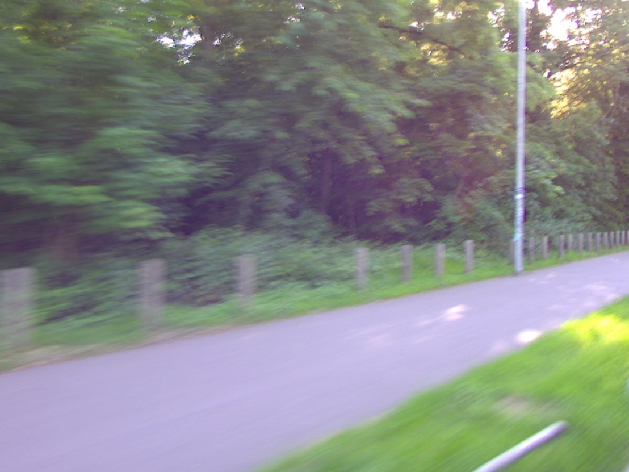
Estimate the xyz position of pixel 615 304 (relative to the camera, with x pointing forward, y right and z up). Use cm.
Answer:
(973, 473, -103)

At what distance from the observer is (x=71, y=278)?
7857 millimetres

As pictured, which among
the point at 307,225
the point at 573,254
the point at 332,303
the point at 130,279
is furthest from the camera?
the point at 573,254

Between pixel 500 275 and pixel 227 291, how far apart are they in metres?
8.53

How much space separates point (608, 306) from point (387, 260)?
468 centimetres

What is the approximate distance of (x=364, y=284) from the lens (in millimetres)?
10896

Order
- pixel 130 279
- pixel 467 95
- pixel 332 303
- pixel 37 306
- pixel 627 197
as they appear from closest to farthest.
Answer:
pixel 37 306
pixel 130 279
pixel 332 303
pixel 467 95
pixel 627 197

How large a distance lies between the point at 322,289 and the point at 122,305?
3.87 meters

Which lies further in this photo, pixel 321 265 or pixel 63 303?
pixel 321 265

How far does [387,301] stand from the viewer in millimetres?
10167

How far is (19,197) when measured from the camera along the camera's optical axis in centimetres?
706

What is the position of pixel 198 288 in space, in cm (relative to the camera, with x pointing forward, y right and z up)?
(864, -181, -79)

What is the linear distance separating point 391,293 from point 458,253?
22.4 ft

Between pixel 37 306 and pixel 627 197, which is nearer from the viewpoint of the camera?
pixel 37 306

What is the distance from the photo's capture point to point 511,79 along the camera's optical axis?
1843 centimetres

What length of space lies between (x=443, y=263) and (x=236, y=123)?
6.88 m

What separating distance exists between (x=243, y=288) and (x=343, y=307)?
65.2 inches

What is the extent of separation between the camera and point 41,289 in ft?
26.6

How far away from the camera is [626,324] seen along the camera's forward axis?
7842 mm

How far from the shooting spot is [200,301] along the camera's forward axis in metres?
8.86

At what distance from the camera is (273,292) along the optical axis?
9566mm

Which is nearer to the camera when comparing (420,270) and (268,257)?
(268,257)

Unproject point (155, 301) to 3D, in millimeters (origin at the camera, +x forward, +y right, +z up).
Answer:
(8161, -2357, -932)
